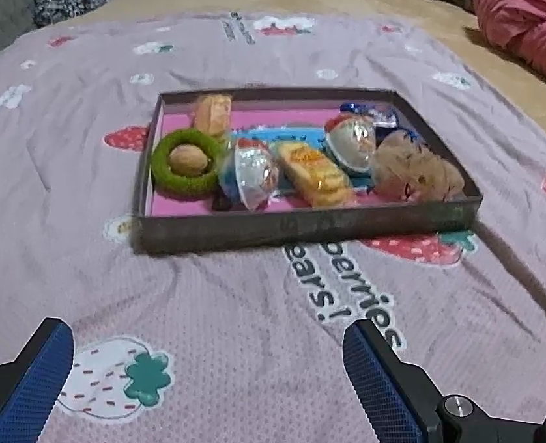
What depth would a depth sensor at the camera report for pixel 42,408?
3.2 inches

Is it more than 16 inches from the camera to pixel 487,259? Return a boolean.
false

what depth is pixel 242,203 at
12.9 inches

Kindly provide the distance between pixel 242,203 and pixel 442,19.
46.2 inches

